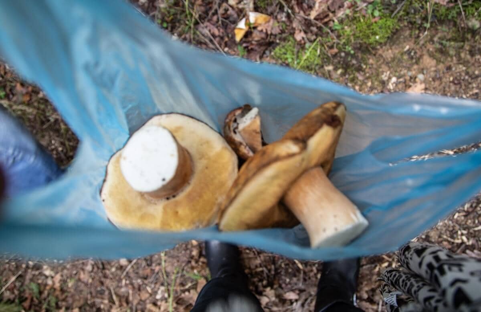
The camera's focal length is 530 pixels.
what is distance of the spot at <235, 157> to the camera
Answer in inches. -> 21.4 in
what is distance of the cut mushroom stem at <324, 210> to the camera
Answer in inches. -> 18.6 in
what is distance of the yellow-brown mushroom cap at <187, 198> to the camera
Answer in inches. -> 20.2 in
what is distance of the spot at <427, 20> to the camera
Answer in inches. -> 29.5 in
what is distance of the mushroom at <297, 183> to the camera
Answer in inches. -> 18.8 in
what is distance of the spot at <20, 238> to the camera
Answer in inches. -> 16.0 in
